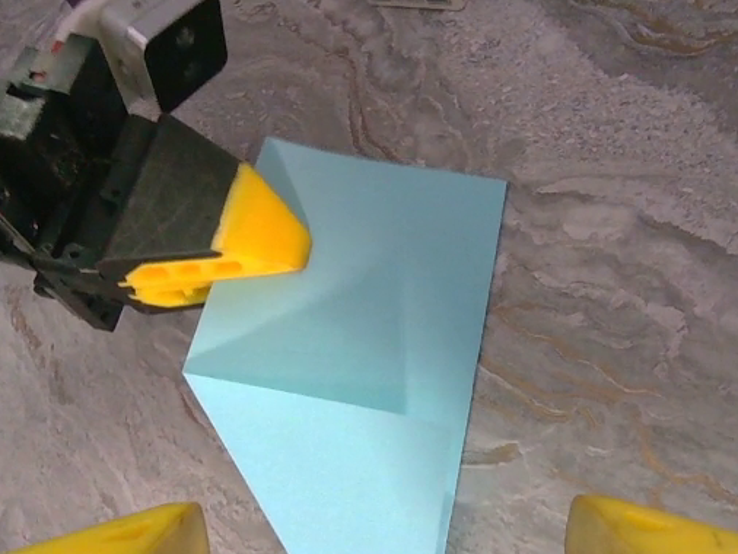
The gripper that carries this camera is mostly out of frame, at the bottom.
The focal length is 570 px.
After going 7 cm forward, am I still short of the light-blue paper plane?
yes
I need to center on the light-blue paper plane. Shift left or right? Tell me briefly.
For the light-blue paper plane, it's left.
